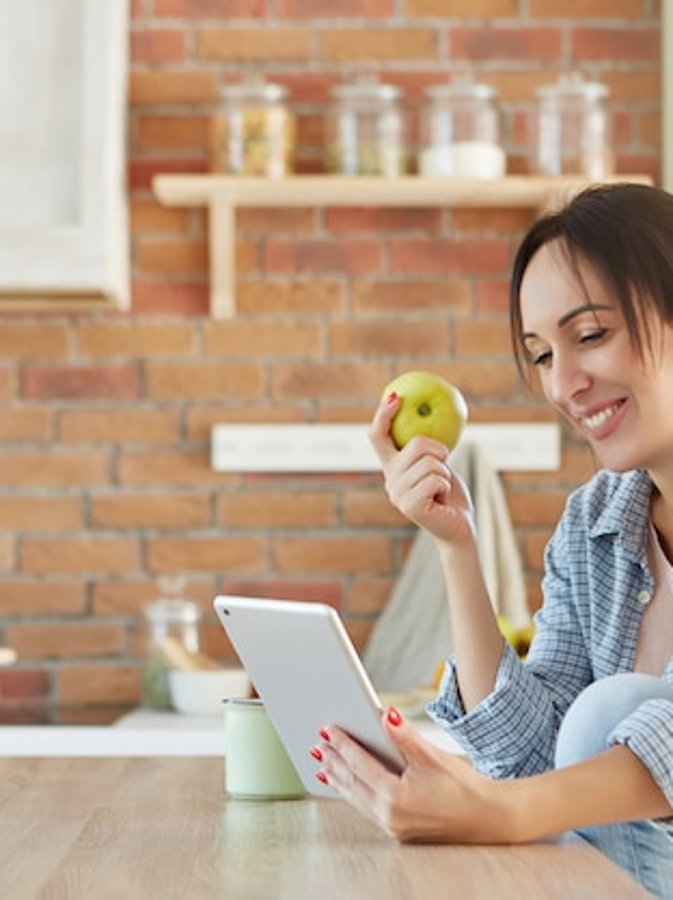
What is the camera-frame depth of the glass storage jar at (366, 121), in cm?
329.9
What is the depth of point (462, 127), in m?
3.283
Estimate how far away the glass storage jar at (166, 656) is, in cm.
326.4
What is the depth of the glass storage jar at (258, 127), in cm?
326.8
